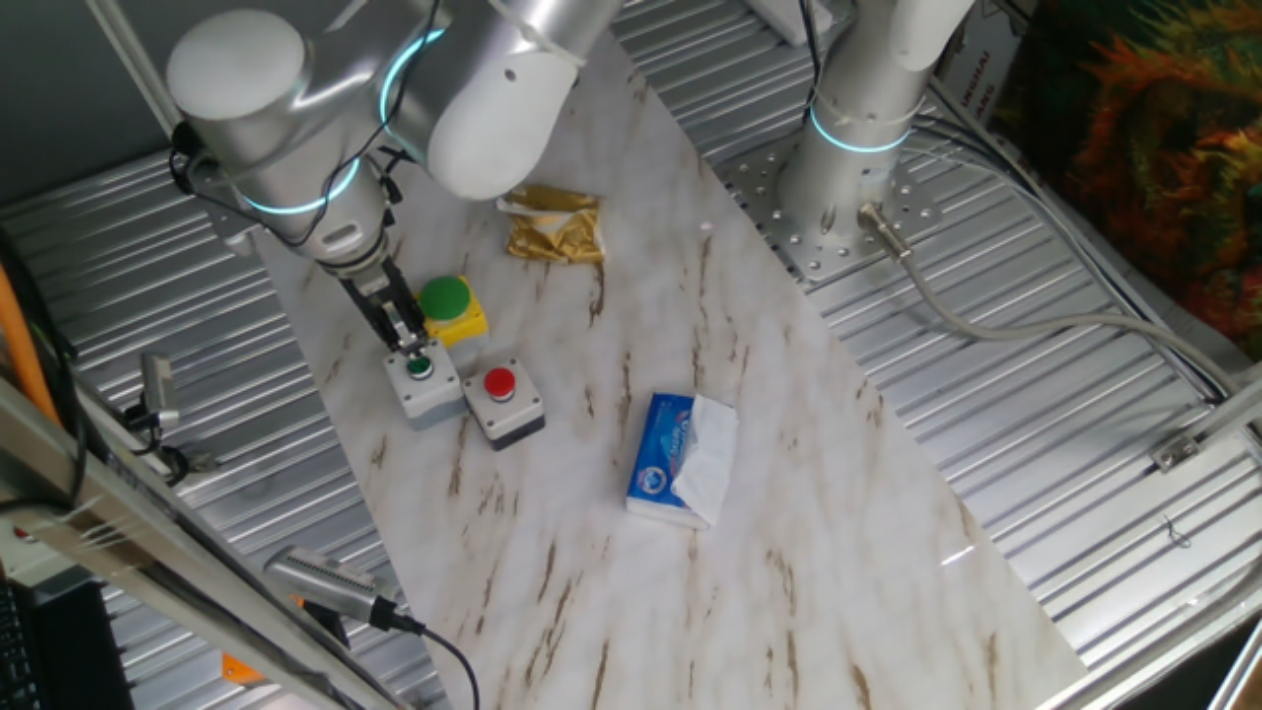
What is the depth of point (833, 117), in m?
1.069
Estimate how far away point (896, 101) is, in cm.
102.3
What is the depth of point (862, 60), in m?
0.986
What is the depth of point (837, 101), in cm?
104.8
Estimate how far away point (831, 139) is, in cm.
109.5
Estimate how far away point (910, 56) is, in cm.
95.9
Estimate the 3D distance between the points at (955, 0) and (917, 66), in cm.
8.3
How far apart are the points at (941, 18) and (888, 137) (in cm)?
17.6
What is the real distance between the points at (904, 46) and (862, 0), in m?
0.063
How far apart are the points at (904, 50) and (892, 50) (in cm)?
1.2
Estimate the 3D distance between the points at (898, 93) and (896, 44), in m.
0.080
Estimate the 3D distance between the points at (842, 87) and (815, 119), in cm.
7.8
